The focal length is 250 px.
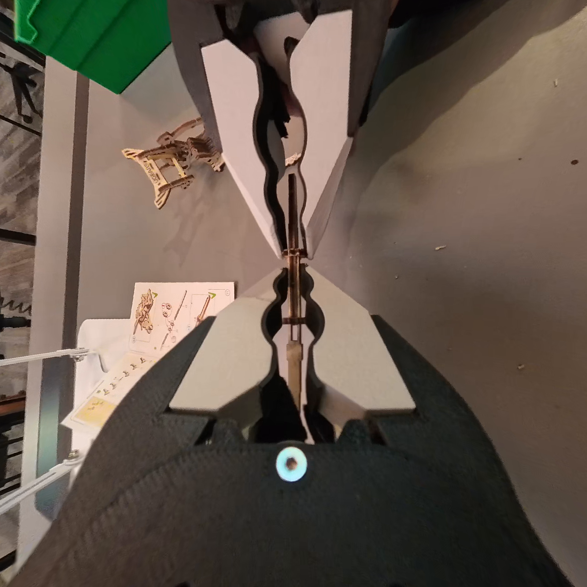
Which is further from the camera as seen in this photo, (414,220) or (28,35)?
(28,35)

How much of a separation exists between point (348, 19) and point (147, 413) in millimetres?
149

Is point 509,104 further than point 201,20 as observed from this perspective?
Yes

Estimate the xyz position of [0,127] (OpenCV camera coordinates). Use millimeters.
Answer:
(-3450, -1953, 2900)

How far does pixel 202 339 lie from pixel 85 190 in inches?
18.68

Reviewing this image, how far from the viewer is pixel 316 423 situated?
18.8cm

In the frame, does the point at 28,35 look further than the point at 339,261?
Yes

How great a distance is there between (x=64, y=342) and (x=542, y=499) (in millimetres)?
575

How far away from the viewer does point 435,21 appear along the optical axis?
170 mm

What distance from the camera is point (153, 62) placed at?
0.328m

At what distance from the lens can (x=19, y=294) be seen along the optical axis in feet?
7.625

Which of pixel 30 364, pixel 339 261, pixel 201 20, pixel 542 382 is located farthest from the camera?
pixel 30 364

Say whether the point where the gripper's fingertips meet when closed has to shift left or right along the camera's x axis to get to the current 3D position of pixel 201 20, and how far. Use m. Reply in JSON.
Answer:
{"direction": "left", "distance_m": 0.039}

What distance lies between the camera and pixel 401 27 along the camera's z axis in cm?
18.0

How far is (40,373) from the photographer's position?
438mm

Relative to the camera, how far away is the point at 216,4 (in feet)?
0.336

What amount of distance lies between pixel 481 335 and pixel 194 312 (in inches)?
9.75

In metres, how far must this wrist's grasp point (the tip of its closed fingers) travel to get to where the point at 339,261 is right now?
0.056

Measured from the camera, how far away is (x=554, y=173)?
5.42 inches

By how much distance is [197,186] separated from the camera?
27.5cm

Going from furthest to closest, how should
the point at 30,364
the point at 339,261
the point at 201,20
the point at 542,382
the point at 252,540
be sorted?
the point at 30,364
the point at 339,261
the point at 542,382
the point at 201,20
the point at 252,540

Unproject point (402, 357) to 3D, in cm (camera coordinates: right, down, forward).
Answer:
(3.4, 2.0, 7.7)

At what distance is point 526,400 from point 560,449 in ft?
0.086

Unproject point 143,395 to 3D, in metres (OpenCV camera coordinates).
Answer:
(-0.040, 0.027, 0.066)

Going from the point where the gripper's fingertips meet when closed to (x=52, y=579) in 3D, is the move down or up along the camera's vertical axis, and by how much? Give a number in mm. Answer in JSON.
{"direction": "down", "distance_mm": 58}

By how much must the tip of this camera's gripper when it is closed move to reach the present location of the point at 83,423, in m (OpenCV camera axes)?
(-0.211, 0.146, 0.095)

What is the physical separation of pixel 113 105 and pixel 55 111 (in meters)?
0.225
